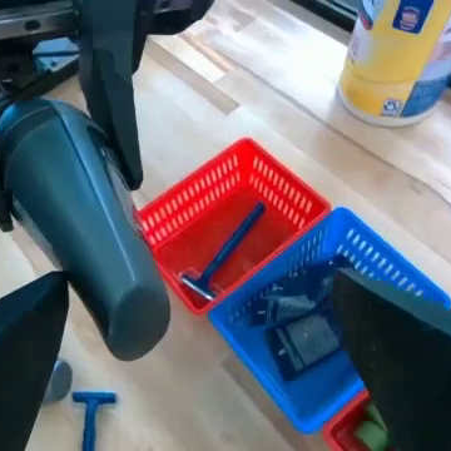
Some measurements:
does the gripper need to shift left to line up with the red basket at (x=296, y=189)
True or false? False.
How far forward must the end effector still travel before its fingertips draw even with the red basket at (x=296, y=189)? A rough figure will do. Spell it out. Two hundred sixty-seven millimetres.
